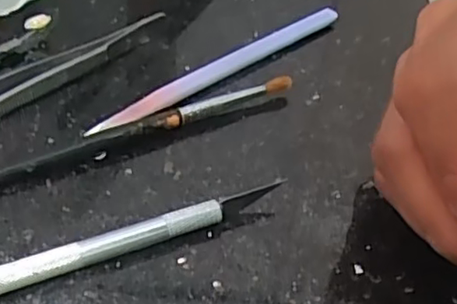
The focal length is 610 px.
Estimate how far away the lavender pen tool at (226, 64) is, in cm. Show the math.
Edge pixels: (90, 135), (335, 10)
Actual span parallel to the image plane ≈ 11.6 cm
Span in the image = √((335 − 90)² + (135 − 10)²) = 275 px
Depth = focal length × actual span ÷ span in the image = 610 × 11.6 ÷ 275 = 25.7 cm
